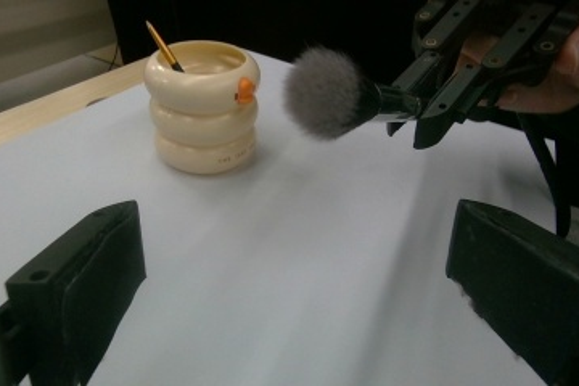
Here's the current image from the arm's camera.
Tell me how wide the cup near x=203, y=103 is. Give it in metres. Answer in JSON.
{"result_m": 0.094}
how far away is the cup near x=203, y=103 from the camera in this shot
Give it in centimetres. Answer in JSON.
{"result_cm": 28.0}
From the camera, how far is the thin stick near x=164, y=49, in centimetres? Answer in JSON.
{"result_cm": 30.6}
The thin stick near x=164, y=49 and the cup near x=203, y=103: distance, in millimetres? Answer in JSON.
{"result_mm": 72}
